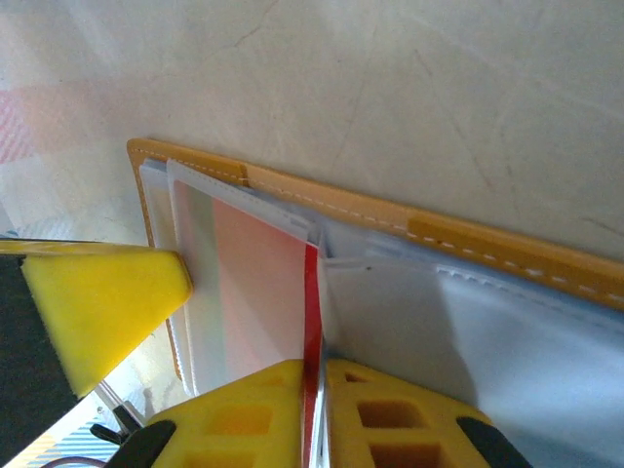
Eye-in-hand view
Question: Is pixel (305, 290) nearer to the camera than pixel (176, 143), or the other way round?
Answer: pixel (305, 290)

Question: In terms of distance from the camera, does pixel (314, 430) exceed pixel (259, 421)?
Answer: yep

Question: What's the distance from my viewpoint to pixel (67, 165)? [meters]
Answer: about 0.198 m

Question: Camera distance of pixel (115, 61)? [meters]
Answer: about 0.116 m

Question: Along the viewing direction, how far away is pixel (280, 175)? [meters]
Answer: about 0.082 m

Question: Report the point-to-point distance between pixel (176, 143) and pixel (67, 165). [meters]
Answer: about 0.124 m

Question: Now find how far pixel (280, 175) is from pixel (115, 61). [meters]
Answer: about 0.075 m

